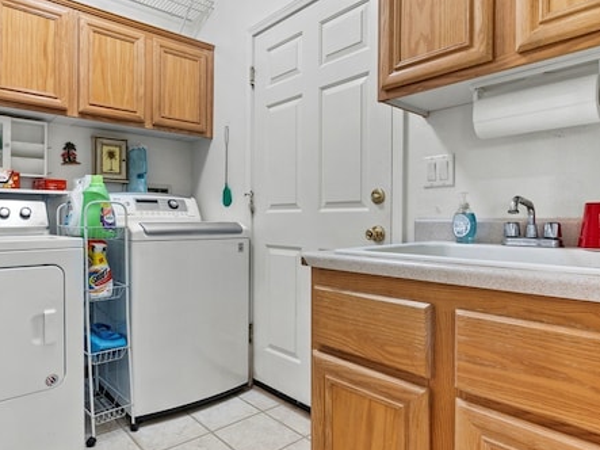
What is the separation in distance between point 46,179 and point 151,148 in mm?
707

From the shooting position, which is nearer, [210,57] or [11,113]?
[11,113]

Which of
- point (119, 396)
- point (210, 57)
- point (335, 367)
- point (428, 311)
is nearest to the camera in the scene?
point (428, 311)

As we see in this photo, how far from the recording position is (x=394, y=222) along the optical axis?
1.70 metres

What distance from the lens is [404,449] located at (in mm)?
930

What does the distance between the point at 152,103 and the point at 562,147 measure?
6.69 ft

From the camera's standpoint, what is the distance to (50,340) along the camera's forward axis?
4.99 feet

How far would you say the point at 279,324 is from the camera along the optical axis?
2.20 meters

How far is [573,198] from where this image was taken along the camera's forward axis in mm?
1294

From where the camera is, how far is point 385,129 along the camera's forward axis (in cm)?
173

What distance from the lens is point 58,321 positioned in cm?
154

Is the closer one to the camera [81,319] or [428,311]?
[428,311]

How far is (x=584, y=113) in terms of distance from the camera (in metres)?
1.15

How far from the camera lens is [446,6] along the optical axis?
47.3 inches

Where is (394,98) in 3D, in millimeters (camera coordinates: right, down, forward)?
(313, -426, 1376)

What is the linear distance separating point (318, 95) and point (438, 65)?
828 millimetres

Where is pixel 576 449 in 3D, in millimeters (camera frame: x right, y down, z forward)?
(455, 373, 713)

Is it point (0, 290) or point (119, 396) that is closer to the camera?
point (0, 290)

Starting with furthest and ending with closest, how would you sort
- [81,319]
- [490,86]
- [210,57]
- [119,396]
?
[210,57] > [119,396] > [81,319] > [490,86]

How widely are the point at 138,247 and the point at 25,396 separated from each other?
740 mm

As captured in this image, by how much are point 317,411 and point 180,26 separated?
2705 mm

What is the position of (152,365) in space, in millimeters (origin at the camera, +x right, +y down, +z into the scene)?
(-723, 683, 1886)

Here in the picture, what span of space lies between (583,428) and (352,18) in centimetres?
170
